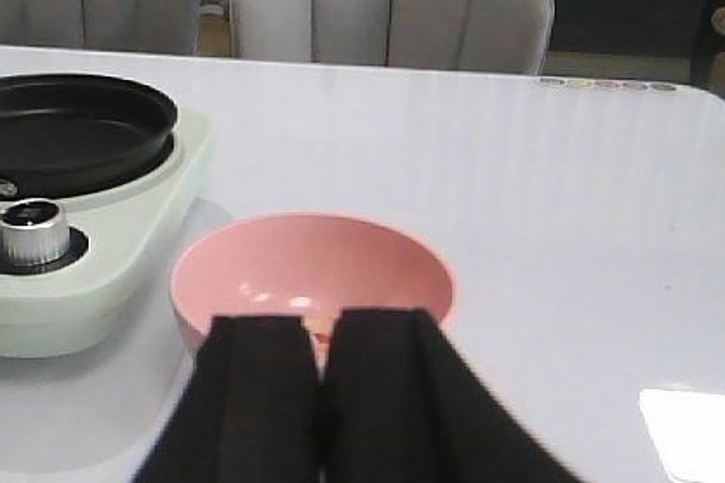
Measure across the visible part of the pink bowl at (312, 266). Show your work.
Real size ≈ 12.9 cm
Opposite edges: (171, 286), (454, 286)
Size in the image = 454 - 171 = 283 px
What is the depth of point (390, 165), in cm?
66.9
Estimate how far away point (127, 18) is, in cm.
179.0
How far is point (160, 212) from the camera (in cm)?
45.0
